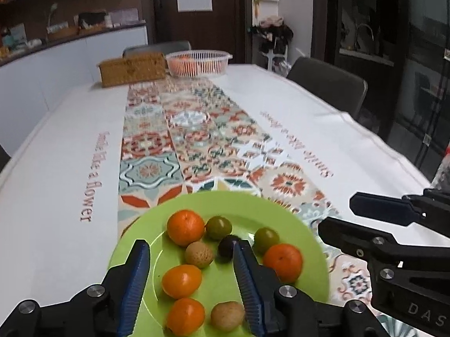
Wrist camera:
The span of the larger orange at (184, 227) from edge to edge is 3.9 centimetres.
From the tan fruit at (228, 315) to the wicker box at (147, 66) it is 87.5 centimetres.
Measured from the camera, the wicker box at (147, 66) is 82.1 centimetres away.
